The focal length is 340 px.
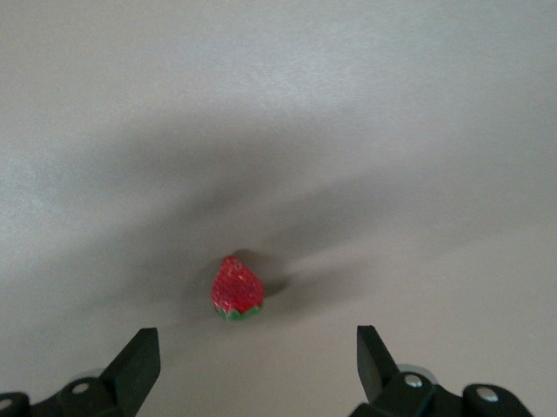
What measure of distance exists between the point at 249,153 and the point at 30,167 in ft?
0.407

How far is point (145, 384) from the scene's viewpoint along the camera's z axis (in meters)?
0.133

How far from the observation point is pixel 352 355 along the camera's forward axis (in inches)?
9.34

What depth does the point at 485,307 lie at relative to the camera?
0.232m

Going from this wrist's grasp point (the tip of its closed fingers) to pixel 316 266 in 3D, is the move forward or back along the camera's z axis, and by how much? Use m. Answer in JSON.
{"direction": "forward", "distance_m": 0.054}

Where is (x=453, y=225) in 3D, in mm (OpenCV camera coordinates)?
(111, 10, 215)

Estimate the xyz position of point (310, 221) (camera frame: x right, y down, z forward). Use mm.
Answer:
(18, 8, 209)

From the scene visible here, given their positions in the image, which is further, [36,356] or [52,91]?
[36,356]

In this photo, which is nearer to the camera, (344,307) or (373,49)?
(373,49)

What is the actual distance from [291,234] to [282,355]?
0.294ft

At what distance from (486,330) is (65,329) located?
0.288 metres

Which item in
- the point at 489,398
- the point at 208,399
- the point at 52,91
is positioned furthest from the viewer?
the point at 208,399

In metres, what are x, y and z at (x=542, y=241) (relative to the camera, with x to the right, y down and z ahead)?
(0.174, 0.021, 0.221)

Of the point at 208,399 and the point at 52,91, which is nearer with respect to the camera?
the point at 52,91

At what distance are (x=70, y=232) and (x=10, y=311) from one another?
0.068 metres

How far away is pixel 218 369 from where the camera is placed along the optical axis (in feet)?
0.767

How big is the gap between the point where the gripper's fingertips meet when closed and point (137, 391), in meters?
0.058

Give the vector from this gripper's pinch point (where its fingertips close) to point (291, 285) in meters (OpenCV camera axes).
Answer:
(0.018, -0.010, 0.057)

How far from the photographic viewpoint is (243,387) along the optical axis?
9.40 inches

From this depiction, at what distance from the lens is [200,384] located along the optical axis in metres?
0.236

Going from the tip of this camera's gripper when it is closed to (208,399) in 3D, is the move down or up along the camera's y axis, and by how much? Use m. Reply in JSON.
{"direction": "down", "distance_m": 0.076}

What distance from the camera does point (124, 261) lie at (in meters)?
0.209

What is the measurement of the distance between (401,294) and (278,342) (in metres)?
0.090

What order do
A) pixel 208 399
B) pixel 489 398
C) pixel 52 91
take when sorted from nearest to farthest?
1. pixel 489 398
2. pixel 52 91
3. pixel 208 399

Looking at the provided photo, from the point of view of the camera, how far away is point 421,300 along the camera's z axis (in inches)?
8.98

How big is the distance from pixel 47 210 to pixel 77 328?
0.265ft

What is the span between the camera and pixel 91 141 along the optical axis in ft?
0.616
